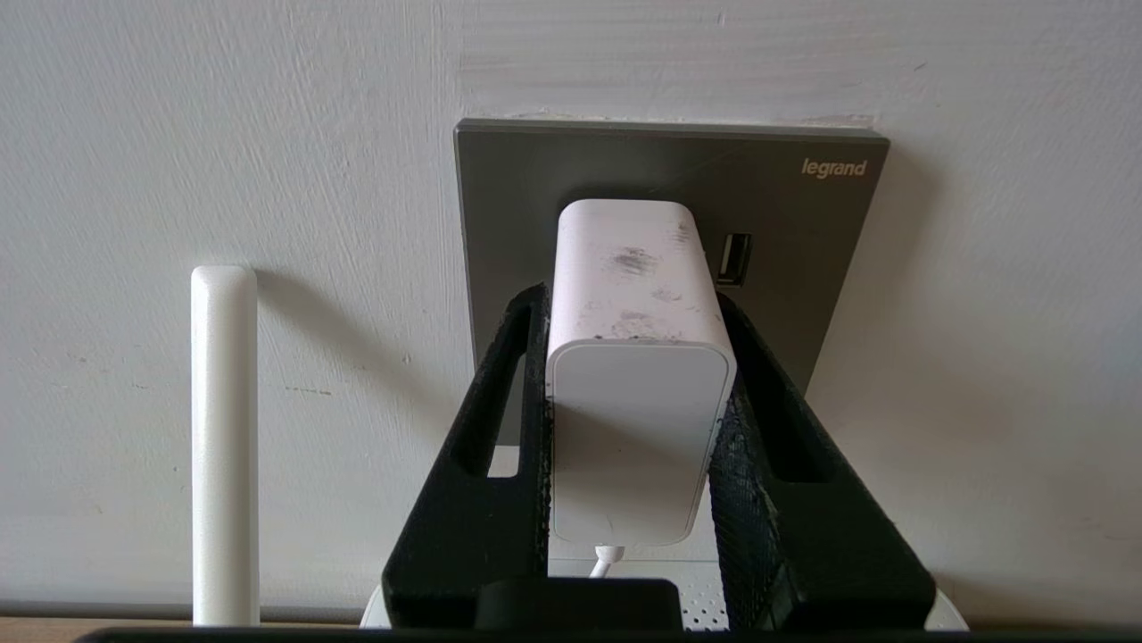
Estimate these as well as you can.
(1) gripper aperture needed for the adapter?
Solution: Approx. 3 centimetres
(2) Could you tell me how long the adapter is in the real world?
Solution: Approx. 7 centimetres
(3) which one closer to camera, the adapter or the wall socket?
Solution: The adapter
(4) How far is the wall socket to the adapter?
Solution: Approx. 6 centimetres
